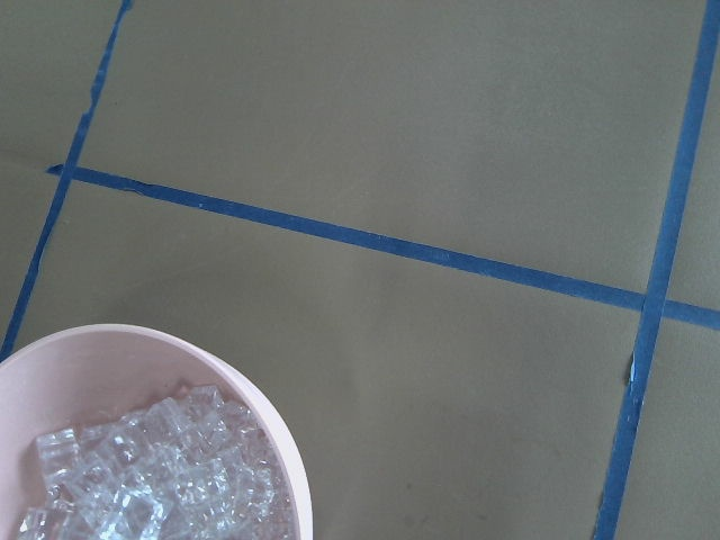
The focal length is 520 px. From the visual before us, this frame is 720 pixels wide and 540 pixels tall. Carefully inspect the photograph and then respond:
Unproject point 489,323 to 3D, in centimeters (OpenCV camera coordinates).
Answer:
(7.6, 3.3, 30.9)

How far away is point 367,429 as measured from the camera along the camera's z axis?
12.33 inches

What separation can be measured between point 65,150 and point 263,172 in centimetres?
16.1

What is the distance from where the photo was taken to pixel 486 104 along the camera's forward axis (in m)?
0.331

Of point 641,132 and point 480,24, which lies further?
point 480,24

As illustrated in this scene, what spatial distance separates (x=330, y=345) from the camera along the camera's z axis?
0.326 meters

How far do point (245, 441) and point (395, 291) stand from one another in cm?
12.3

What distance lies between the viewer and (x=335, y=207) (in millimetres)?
339

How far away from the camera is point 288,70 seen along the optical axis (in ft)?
1.190

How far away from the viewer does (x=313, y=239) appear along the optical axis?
1.113 ft

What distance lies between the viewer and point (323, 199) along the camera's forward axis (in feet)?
1.122

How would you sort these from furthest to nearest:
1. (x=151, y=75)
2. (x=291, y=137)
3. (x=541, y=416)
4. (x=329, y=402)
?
(x=151, y=75) > (x=291, y=137) > (x=329, y=402) > (x=541, y=416)

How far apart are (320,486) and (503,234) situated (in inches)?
7.41

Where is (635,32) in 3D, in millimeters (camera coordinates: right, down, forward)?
(169, -146, 320)

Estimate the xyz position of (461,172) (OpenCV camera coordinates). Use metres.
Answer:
(0.063, -0.060, 0.327)

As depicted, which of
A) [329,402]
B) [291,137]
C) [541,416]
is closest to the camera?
[541,416]

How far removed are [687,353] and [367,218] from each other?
0.653 feet

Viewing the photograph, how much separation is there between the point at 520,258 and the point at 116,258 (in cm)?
27.3

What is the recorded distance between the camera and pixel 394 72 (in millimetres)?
347

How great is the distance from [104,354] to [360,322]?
146 mm

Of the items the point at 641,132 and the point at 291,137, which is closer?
the point at 641,132

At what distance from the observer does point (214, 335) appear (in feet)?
1.121

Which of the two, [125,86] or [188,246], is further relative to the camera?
[125,86]
